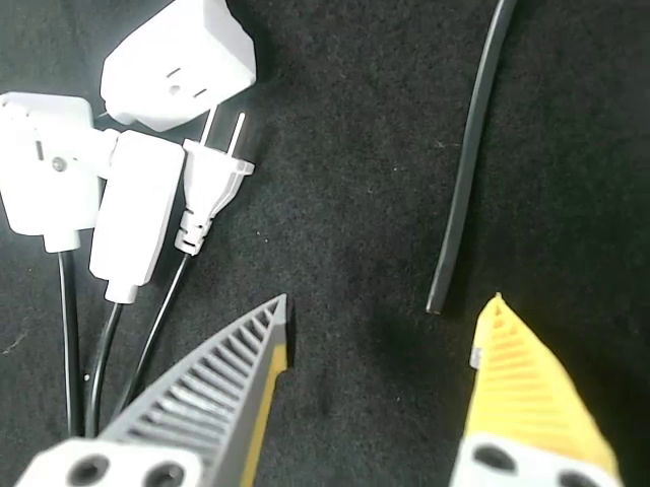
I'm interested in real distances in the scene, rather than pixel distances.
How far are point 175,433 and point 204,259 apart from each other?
9.8 cm

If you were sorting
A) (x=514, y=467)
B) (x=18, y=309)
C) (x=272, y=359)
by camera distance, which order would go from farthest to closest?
(x=18, y=309) > (x=272, y=359) > (x=514, y=467)

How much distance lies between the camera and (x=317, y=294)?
15.3 centimetres

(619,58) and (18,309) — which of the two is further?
(18,309)

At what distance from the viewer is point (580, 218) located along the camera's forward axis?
0.125 m

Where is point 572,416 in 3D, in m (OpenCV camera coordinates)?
(0.050, 0.034, 0.089)

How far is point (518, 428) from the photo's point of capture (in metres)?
0.089

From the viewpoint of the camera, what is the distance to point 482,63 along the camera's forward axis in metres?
0.139

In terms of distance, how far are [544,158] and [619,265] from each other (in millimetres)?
34

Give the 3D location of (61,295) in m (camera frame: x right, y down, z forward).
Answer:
(-0.109, 0.025, 0.201)

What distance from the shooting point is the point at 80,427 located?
189 mm

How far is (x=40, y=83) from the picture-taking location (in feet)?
0.726

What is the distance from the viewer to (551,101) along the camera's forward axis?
0.431 ft

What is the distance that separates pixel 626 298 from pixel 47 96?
19.1 cm

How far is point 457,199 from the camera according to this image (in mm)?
137

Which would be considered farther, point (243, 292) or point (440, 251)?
point (243, 292)

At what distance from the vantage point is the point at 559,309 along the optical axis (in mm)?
125

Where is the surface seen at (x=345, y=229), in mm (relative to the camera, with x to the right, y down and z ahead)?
(10, -3, 152)

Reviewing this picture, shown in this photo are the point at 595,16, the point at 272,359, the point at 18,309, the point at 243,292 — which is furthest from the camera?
the point at 18,309

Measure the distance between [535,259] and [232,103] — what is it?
4.63 inches

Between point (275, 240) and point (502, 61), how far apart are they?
0.298ft

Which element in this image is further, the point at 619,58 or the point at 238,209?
the point at 238,209

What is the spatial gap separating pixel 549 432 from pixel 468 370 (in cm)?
4.6
